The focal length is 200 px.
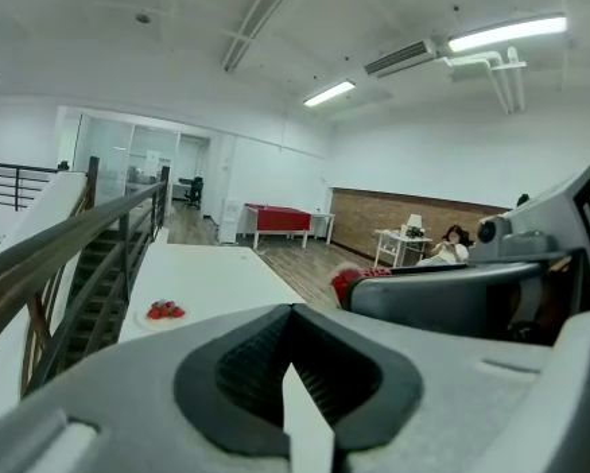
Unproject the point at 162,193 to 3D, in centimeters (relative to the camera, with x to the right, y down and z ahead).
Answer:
(-239.2, -72.3, 321.3)

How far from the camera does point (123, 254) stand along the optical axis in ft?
2.953

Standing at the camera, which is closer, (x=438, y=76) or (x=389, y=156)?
(x=438, y=76)

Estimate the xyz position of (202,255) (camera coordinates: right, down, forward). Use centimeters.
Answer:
(-49.5, 11.0, 104.7)

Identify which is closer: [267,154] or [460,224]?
[460,224]

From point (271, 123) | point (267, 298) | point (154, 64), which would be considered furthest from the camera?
point (271, 123)

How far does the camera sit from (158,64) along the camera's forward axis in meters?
2.479

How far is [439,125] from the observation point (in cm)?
276.6

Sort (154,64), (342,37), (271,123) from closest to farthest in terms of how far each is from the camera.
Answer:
1. (342,37)
2. (154,64)
3. (271,123)

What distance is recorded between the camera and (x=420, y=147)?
10.215 ft

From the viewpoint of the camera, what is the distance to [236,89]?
337.5cm

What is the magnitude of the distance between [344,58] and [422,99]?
65.75 inches

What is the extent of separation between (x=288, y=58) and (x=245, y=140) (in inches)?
71.69

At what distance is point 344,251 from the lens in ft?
15.270

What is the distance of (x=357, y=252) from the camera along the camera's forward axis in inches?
178.56

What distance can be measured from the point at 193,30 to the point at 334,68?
2522 mm

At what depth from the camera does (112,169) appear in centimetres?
395.4

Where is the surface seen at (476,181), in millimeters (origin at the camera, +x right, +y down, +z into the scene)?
(2799, -760, 2452)

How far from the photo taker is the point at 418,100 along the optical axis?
2989mm

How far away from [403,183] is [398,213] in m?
0.581

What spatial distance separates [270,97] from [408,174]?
10.814ft

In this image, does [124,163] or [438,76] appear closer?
[438,76]

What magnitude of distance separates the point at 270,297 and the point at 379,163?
157.11 inches
